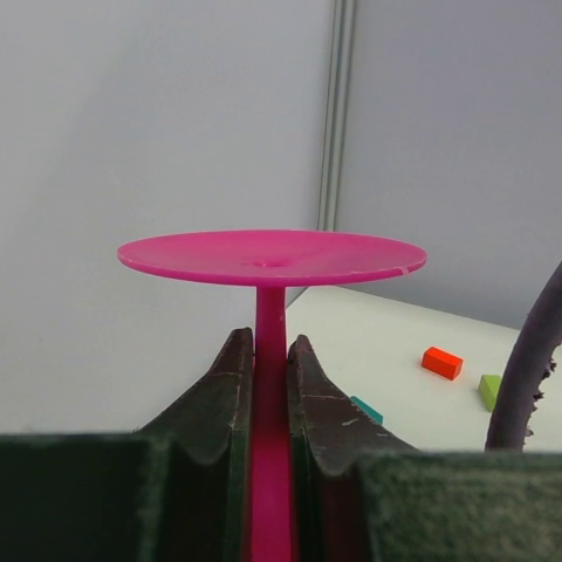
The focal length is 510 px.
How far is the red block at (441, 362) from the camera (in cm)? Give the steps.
True span ≈ 5.3 cm
Edges: (424, 354), (459, 371)
Span in pixels = √((459 − 424)² + (371 − 354)²) = 39 px
Distance from the camera = focal length × true span ÷ span in pixels = 510 × 5.3 ÷ 39 = 69.3 cm
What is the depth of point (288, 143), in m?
0.80
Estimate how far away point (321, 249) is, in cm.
12.8
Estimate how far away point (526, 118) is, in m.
0.80
